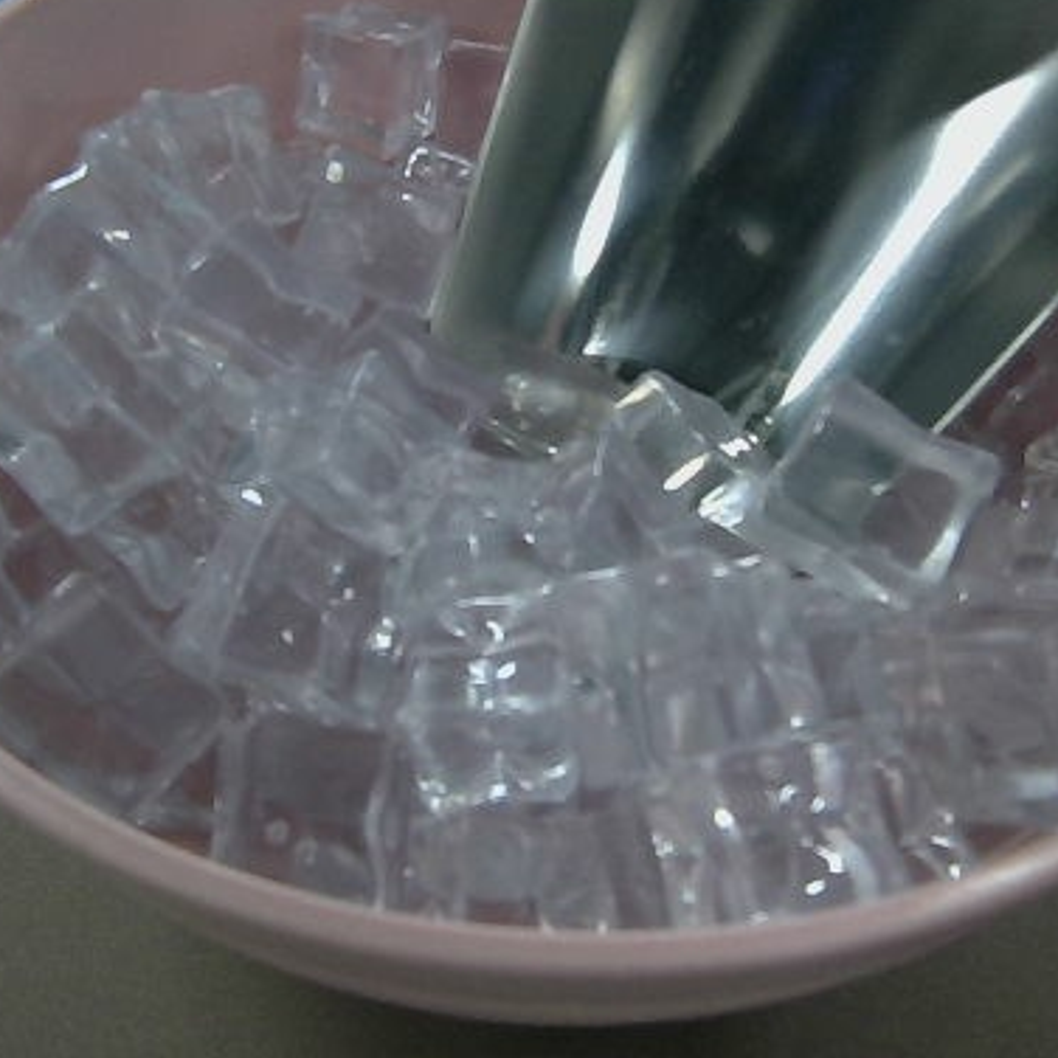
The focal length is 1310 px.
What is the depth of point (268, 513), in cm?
18.0
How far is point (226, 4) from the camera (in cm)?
23.4
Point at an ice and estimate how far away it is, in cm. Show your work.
Position in the image: (370, 63)
Edge pixels: (359, 146), (379, 7)
Span in the image = sqrt((379 - 359)**2 + (146 - 7)**2) = 140 px
True span ~ 2.6 cm
Distance = focal length * true span / span in the image = 1310 * 2.6 / 140 = 24.3 cm
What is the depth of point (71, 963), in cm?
20.2
